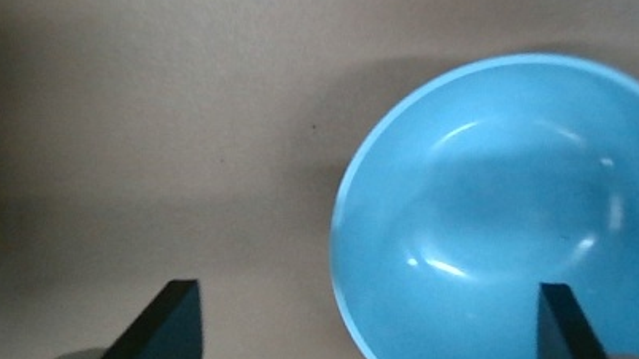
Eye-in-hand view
- how far do I still have to push forward to be even with the blue bowl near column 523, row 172
Give it in mm.
- I'd say 80 millimeters.
- How big a vertical shift, in the end effector's frame, aims the gripper at the blue bowl, in mm?
- The blue bowl is 23 millimeters up.
- does the tool need to go right to center on the blue bowl
- Yes
